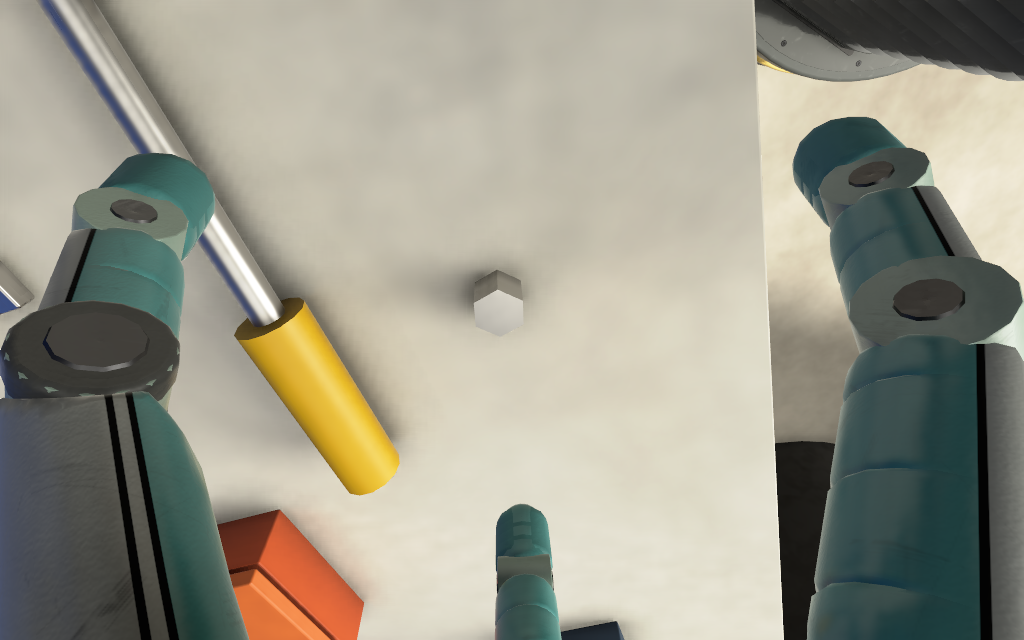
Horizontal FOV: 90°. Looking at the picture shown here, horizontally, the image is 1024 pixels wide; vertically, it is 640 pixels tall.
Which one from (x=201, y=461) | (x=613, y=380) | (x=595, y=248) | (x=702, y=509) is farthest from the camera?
(x=702, y=509)

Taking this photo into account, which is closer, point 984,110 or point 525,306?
point 525,306

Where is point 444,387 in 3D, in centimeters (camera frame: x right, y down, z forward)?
(-4.9, 4.9, 37.4)

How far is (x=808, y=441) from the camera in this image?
1611mm

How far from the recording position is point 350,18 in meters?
0.246

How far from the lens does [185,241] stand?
3.90 inches

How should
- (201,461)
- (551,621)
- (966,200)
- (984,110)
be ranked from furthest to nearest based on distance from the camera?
(966,200), (984,110), (201,461), (551,621)

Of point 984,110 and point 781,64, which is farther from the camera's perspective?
point 984,110

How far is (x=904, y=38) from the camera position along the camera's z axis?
1.962 ft

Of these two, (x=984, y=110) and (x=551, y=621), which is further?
(x=984, y=110)

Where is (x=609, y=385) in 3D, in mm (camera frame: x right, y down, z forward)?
(71, 48, 378)

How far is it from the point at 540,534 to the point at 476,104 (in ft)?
0.689

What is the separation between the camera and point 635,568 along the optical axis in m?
0.509

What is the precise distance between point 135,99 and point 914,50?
0.810 m

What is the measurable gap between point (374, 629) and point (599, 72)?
1.888 feet

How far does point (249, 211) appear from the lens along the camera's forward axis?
0.973 ft

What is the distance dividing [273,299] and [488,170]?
0.146m

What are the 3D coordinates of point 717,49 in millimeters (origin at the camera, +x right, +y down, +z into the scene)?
(103, -136, 259)

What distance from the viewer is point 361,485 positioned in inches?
14.16

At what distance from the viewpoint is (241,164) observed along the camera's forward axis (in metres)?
0.282

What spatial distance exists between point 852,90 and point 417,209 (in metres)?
1.131

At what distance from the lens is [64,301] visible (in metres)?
0.070

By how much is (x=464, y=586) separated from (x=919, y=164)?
532 mm
